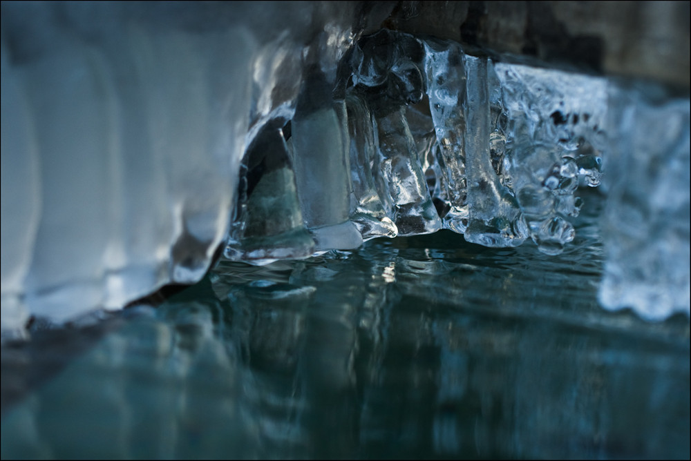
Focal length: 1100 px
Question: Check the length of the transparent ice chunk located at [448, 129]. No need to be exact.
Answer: It's about 15 cm long.

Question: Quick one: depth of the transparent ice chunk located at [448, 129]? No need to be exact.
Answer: Somewhere near 87 cm.

